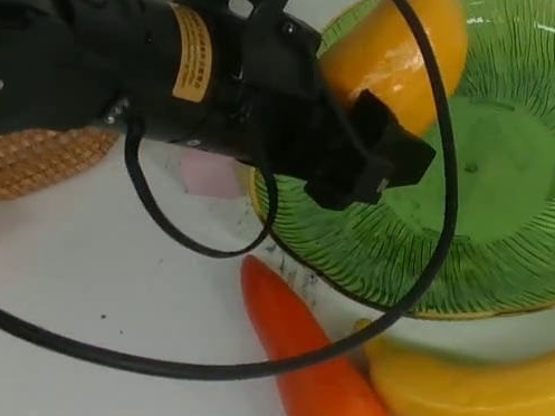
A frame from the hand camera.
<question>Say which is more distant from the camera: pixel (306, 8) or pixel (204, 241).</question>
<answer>pixel (306, 8)</answer>
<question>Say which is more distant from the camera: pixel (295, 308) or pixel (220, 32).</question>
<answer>pixel (295, 308)</answer>
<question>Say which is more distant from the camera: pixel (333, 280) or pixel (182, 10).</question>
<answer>pixel (333, 280)</answer>
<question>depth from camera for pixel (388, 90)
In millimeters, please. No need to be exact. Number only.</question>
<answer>511</answer>
